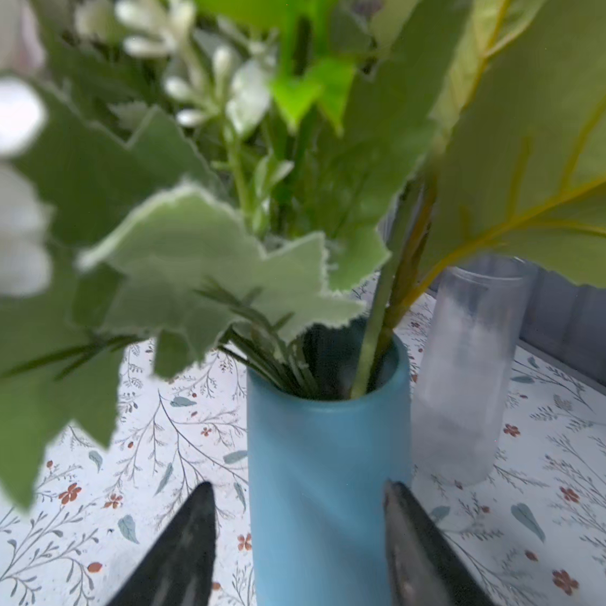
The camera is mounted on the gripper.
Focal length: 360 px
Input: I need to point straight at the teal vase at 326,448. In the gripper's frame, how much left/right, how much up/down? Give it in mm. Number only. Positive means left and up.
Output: -11, -22
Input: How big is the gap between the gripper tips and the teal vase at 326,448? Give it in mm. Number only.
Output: 43
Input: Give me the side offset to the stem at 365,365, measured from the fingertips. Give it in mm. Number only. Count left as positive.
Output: -30
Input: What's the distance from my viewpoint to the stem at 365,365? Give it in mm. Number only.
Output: 160
